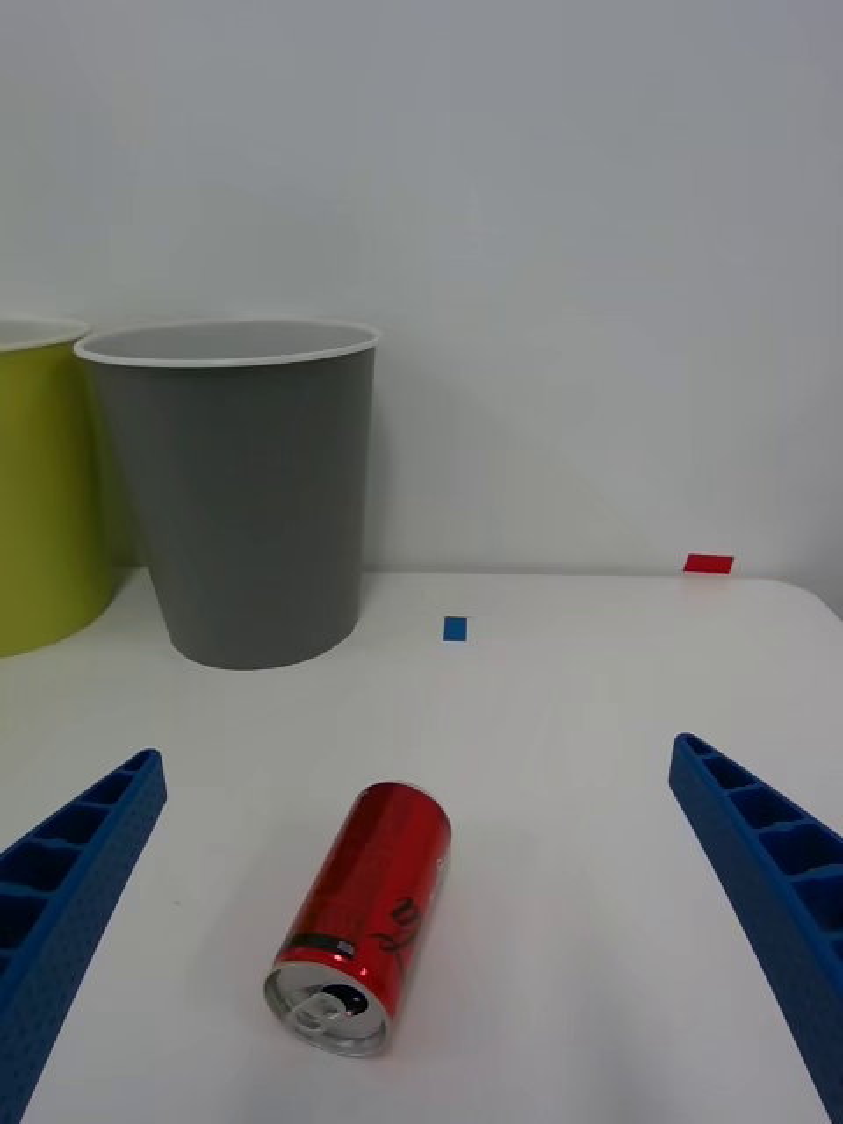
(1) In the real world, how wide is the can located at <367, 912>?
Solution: 5.0 cm
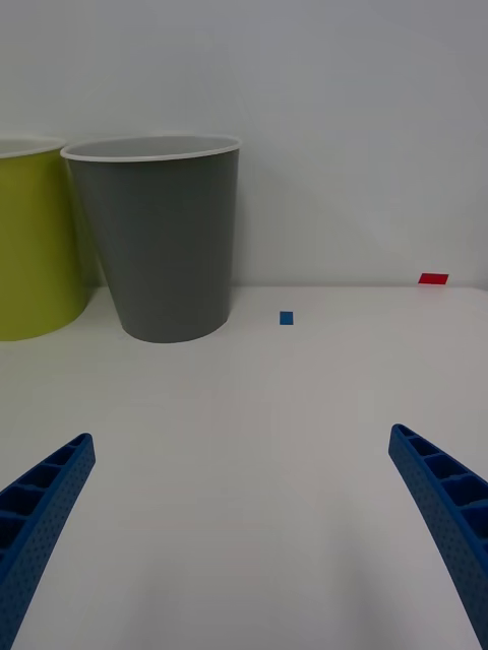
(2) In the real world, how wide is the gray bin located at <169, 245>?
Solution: 17.0 cm
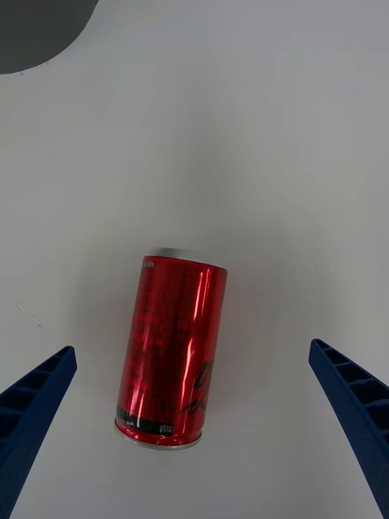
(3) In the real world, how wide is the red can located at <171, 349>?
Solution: 5.0 cm
